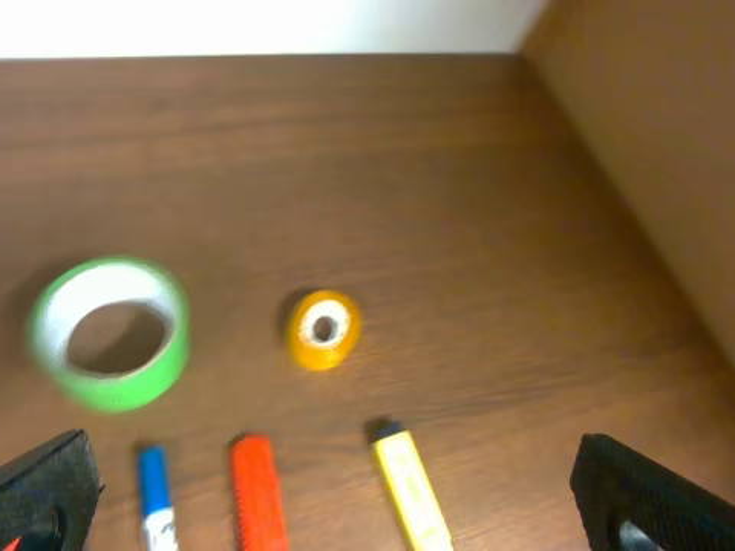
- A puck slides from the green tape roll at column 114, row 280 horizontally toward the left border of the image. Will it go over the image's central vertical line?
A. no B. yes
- A
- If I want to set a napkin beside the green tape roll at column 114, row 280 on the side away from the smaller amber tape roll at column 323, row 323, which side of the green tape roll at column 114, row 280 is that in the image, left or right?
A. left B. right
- A
